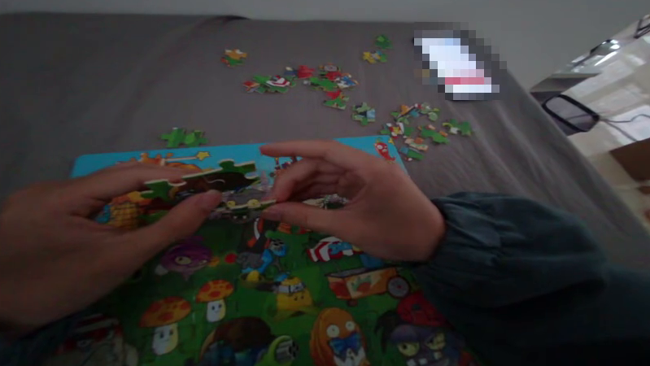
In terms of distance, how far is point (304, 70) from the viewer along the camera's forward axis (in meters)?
0.302

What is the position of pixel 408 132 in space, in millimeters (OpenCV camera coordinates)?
(99, -79, 301)

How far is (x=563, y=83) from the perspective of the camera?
1117 millimetres

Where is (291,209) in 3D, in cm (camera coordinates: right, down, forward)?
(-2.1, 2.2, 17.2)

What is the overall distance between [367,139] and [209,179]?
192mm

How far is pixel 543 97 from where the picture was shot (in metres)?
1.105

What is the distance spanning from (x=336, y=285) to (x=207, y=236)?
0.113 meters

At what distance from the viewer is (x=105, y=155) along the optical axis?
0.749ft

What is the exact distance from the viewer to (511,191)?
11.72 inches

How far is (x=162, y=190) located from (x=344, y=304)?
0.173m

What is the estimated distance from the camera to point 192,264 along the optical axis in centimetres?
21.0

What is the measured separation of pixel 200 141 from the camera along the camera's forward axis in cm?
25.1

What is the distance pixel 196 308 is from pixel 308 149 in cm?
16.7

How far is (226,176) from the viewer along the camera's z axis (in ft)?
0.482

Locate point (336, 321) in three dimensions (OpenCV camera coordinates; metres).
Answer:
(0.008, 0.131, 0.217)

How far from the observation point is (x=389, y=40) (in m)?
0.355

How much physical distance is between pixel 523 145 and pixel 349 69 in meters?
0.257

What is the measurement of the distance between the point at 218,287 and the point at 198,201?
105mm

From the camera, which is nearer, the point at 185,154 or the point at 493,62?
the point at 185,154
